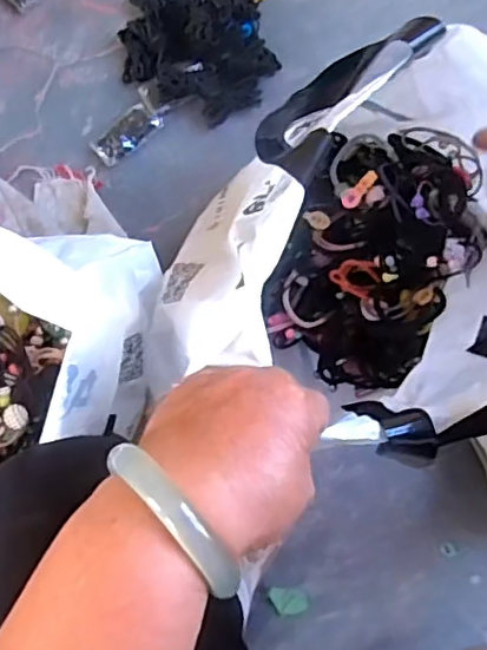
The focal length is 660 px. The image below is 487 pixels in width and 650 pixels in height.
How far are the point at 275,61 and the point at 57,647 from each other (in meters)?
0.555

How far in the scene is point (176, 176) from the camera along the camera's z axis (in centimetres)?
63.0

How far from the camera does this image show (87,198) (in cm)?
62.2

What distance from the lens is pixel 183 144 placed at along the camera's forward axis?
2.090 ft

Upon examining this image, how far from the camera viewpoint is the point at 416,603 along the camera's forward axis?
0.740 m

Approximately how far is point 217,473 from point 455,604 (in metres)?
0.577

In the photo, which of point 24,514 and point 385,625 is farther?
point 385,625

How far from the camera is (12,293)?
46.7 cm

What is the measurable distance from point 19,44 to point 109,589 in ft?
1.923

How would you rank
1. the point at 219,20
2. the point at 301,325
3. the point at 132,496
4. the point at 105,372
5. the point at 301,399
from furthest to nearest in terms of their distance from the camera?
the point at 219,20
the point at 301,325
the point at 105,372
the point at 301,399
the point at 132,496

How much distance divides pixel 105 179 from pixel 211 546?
1.469 ft

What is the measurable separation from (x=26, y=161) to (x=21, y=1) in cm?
17.9

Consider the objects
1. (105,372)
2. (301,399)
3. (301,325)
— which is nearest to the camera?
(301,399)

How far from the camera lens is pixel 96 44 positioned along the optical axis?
2.146 ft

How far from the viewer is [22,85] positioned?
65.0 centimetres

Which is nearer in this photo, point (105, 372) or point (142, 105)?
point (105, 372)

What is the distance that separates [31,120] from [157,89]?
131 mm

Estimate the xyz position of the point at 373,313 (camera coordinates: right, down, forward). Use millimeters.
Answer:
(99, -10, 513)

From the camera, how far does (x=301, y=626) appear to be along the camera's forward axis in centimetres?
73.7

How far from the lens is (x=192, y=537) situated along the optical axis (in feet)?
0.851

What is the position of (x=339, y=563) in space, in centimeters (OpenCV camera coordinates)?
(10.3, 25.7, 74.7)

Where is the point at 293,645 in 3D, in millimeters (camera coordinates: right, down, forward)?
(52, 339, 734)

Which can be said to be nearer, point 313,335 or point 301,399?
point 301,399
